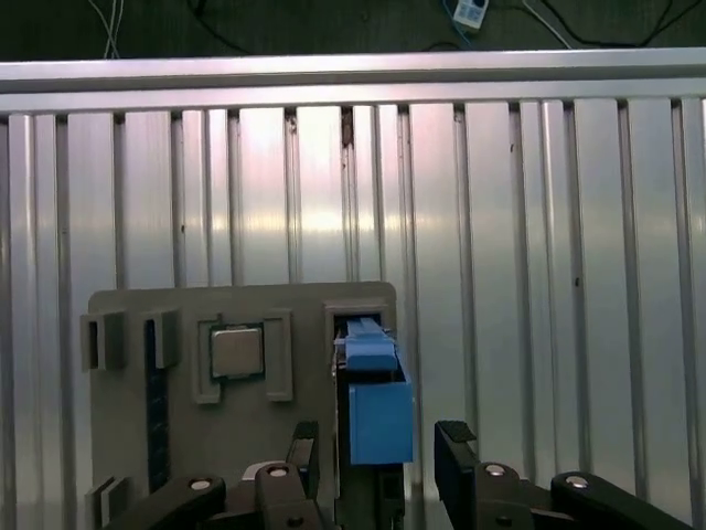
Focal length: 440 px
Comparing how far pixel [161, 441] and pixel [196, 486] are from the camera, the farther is pixel [161, 441].
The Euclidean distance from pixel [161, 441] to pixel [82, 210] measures 0.167 m.
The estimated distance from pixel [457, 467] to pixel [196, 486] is 0.069 m.
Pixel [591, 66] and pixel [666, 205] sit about 0.114 m from each other.
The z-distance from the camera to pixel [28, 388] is 0.296 m.
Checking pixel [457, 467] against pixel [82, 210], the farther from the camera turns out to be pixel [82, 210].
